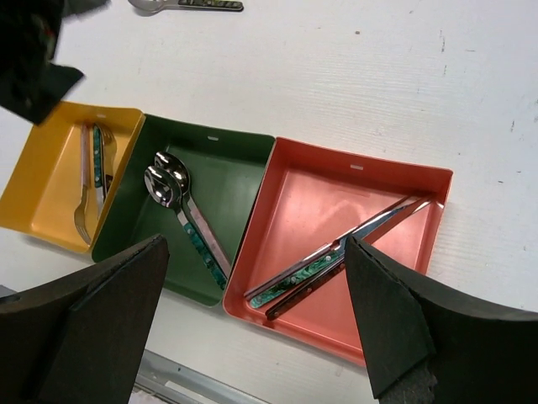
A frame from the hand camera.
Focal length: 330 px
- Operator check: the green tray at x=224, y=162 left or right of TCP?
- The answer is left.
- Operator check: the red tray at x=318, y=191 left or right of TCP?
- The answer is right.
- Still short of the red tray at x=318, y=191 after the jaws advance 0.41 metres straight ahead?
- no
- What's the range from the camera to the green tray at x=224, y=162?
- That's 0.449 metres.
